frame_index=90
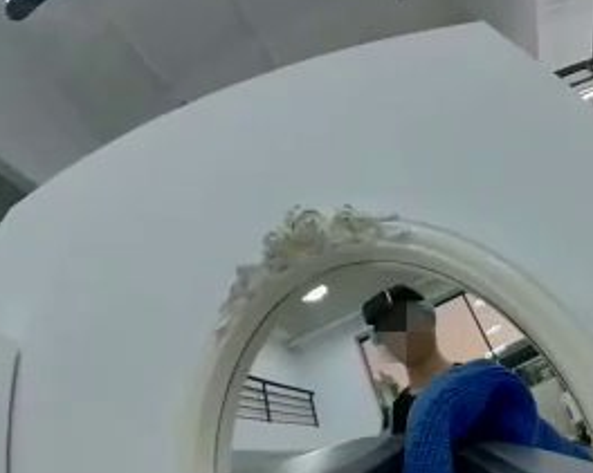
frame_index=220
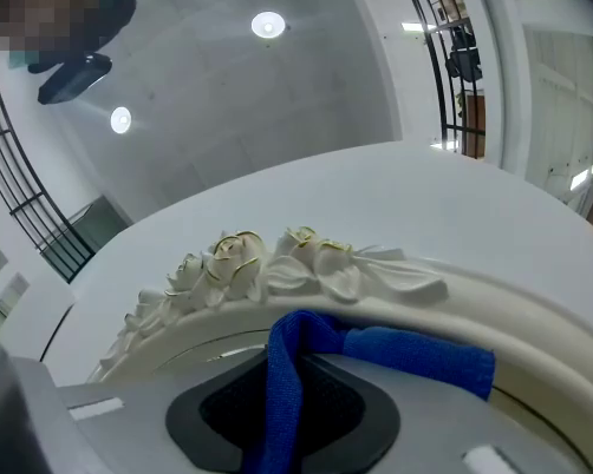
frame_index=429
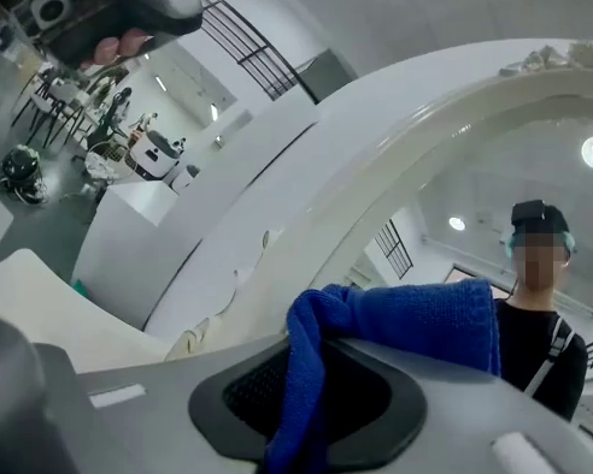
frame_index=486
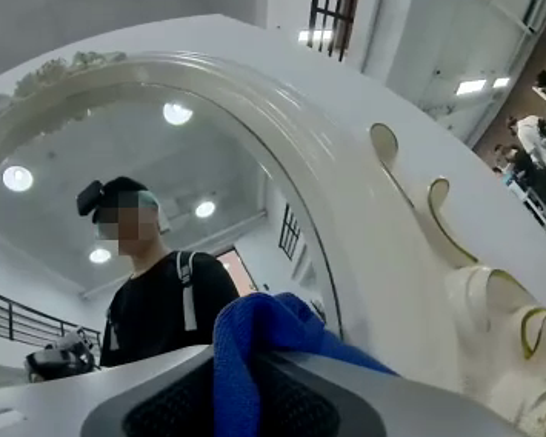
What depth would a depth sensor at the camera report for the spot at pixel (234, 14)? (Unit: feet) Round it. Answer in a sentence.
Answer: It's 10 feet away.
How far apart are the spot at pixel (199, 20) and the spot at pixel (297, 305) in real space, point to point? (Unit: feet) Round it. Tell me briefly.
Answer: Straight line: 3 feet.
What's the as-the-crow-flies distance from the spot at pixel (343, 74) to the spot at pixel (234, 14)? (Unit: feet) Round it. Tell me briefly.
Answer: Close to 14 feet.
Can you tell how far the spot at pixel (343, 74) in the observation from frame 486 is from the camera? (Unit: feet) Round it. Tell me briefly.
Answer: Roughly 1 foot.
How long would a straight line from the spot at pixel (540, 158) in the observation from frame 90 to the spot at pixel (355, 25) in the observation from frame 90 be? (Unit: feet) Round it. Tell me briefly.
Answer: About 14 feet.
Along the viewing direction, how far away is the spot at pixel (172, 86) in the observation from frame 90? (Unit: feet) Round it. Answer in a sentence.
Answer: It's roughly 14 feet from the lens.
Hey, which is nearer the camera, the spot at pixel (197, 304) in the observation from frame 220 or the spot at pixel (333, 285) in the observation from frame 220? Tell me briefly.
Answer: The spot at pixel (333, 285) in the observation from frame 220.
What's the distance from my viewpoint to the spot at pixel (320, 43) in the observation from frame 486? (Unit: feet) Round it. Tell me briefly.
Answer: About 9 feet from the camera.
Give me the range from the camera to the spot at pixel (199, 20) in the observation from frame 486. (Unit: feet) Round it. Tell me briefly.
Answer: 2 feet, roughly.
